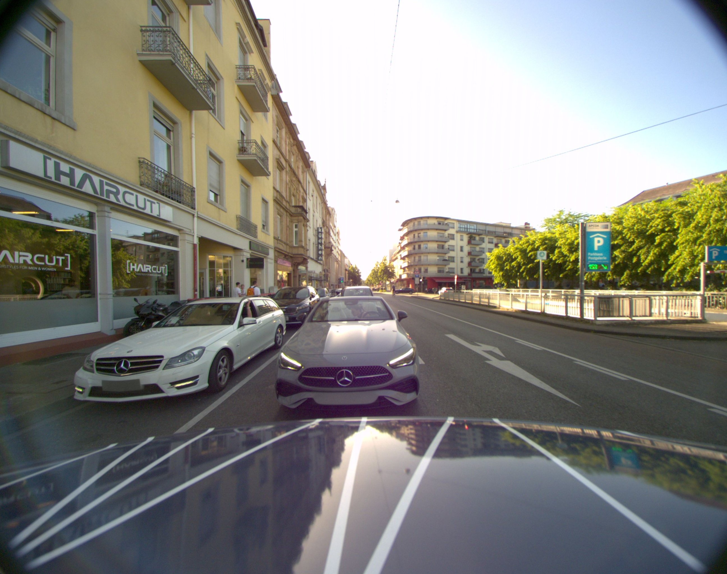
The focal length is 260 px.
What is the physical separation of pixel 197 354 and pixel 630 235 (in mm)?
26284

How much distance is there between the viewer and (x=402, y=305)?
21.3m

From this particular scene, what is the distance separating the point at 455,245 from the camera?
6386 centimetres

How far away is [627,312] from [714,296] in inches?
431

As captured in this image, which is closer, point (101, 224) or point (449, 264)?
point (101, 224)

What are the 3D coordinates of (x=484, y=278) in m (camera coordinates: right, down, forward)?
(31.91, -2.96, 68.18)

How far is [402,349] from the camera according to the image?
3407mm

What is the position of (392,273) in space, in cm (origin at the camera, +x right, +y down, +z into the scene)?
(864, -496, 7923)

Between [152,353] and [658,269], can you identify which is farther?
[658,269]

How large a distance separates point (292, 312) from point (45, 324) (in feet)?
19.0

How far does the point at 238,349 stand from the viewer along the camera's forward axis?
15.0 feet

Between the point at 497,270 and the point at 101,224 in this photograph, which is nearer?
the point at 101,224

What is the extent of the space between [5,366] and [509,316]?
16730 mm

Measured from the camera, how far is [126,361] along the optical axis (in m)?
3.40

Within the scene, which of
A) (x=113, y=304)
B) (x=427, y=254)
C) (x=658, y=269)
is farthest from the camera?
(x=427, y=254)

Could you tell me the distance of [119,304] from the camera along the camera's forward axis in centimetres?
724

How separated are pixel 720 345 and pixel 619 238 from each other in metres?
16.6

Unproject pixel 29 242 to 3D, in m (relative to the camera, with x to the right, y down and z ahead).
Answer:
(-12.00, -1.71, 9.13)

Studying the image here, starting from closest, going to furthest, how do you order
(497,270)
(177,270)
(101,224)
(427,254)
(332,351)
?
(332,351)
(101,224)
(177,270)
(497,270)
(427,254)

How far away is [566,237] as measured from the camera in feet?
86.8

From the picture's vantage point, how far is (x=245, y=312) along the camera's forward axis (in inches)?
211

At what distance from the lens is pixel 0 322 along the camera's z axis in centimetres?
485

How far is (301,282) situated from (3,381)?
906 inches
